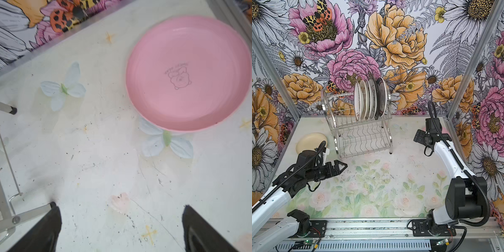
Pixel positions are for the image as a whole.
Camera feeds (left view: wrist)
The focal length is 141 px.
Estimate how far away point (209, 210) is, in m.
0.219
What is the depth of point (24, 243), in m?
0.063
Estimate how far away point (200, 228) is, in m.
0.071
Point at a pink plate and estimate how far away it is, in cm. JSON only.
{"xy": [189, 74], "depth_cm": 26.2}
